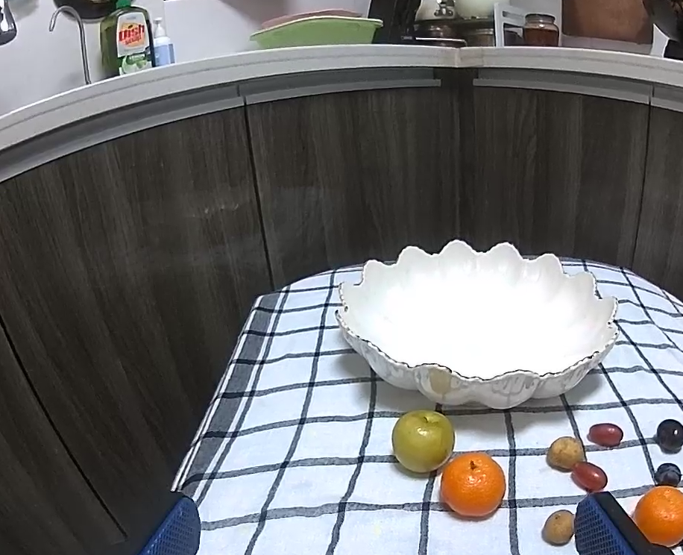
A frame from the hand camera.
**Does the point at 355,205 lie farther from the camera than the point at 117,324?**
Yep.

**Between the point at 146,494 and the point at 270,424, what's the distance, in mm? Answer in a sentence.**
I'd say 427 mm.

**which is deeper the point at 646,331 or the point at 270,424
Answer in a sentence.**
The point at 646,331 is the farther one.

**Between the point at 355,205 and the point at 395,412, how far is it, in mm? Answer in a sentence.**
I'd say 453 mm.

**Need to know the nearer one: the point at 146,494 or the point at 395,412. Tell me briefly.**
Going with the point at 395,412.

